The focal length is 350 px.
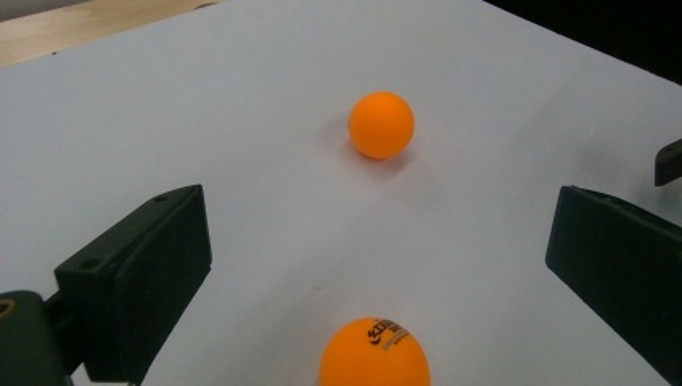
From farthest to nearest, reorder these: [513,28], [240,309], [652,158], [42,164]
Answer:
1. [513,28]
2. [652,158]
3. [42,164]
4. [240,309]

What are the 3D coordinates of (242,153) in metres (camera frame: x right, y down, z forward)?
(-0.060, -0.024, 0.212)

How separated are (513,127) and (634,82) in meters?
0.174

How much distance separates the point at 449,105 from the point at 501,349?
0.180 m

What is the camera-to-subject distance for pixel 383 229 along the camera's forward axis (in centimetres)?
19.2

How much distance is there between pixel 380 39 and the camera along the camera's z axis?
1.048ft

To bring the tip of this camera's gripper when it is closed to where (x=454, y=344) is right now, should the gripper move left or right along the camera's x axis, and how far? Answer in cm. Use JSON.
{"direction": "right", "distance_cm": 4.2}

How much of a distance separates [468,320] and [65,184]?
21.8 centimetres

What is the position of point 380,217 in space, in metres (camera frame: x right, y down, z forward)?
(0.022, 0.014, 0.197)

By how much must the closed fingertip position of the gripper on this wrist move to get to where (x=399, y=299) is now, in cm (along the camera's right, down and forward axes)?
(1.9, 5.0, 5.7)

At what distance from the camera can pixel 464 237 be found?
198 millimetres

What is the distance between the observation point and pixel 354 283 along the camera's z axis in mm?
170

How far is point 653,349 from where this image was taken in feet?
0.224

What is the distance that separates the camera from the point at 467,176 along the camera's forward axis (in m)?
0.228

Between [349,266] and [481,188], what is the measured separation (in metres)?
0.105

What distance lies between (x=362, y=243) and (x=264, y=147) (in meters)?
0.087

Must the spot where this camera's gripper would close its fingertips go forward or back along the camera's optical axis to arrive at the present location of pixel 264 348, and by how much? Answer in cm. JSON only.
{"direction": "forward", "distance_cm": 3.5}

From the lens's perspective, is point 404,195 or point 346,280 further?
point 404,195

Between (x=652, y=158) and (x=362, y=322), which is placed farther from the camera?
(x=652, y=158)

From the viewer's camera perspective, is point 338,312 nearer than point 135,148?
Yes

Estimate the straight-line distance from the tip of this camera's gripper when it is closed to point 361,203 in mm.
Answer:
90

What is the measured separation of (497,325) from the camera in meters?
0.168

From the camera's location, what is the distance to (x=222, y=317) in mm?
152

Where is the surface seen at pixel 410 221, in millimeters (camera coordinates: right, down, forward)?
(40, 16, 199)

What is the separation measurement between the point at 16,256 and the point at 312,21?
10.90 inches

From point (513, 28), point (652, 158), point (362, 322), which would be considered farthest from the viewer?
point (513, 28)

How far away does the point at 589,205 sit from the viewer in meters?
0.081
